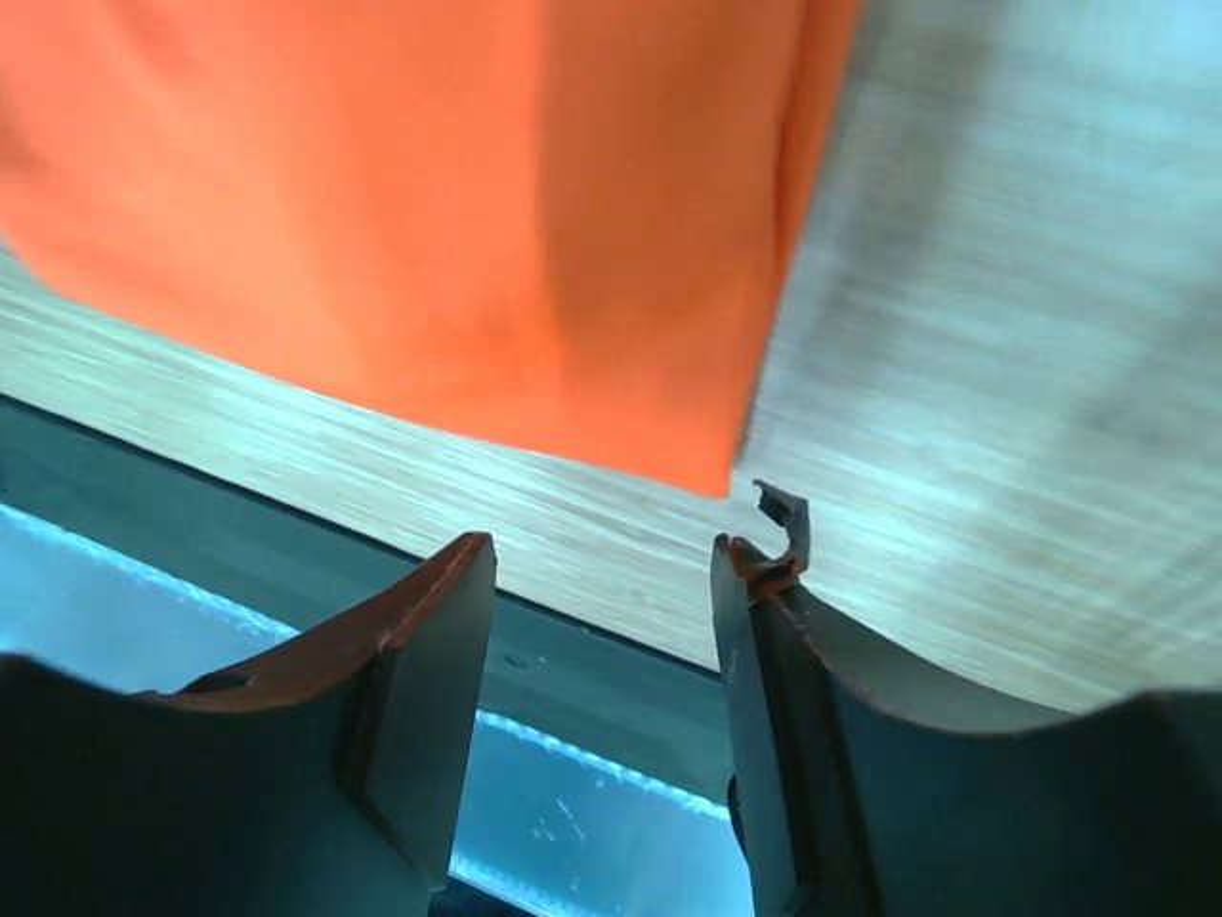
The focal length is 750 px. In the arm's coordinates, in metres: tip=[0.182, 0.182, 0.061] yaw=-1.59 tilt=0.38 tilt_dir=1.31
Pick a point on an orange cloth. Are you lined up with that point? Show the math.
Orange cloth: pixel (499, 220)
Spot straight below the gripper: (664, 422)
Gap right in the image ≈ -0.037 m
Gap up in the image ≈ 0.045 m
Image right, in the arm's axes = (cos(yaw), sin(yaw)) = (cos(-1.59), sin(-1.59)) = (-0.019, -1.000)
Image up, in the arm's axes = (-sin(yaw), cos(yaw)) = (1.000, -0.019)
Move = gap right × image right + gap up × image up = -0.037 × (-0.019, -1.000) + 0.045 × (1.000, -0.019) = (0.046, 0.036) m
Goal = tip + move = (0.182, 0.182) + (0.046, 0.036) = (0.228, 0.218) m
Length of the move = √(0.046² + 0.036²) = 0.058 m
Lined up (within 0.02 m)? 0.058 ≥ 0.02, so no
